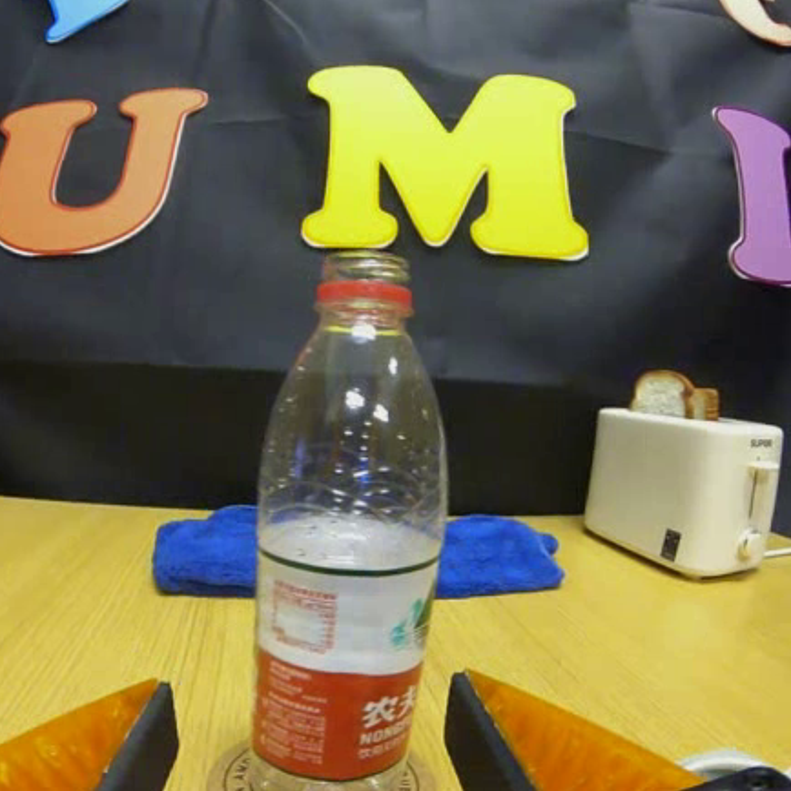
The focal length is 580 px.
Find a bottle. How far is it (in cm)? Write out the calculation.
Position in the image: (352, 452)
Endpoints: (258, 536), (442, 541)
Span in pixels = √((442 − 258)² + (541 − 536)²) = 184 px
Real span ≈ 5.3 cm
Depth = focal length × real span / span in pixels = 580 × 5.3 / 184 = 16.7 cm
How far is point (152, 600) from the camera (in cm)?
37.0
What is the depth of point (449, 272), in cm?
59.2
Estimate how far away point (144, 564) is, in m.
0.436
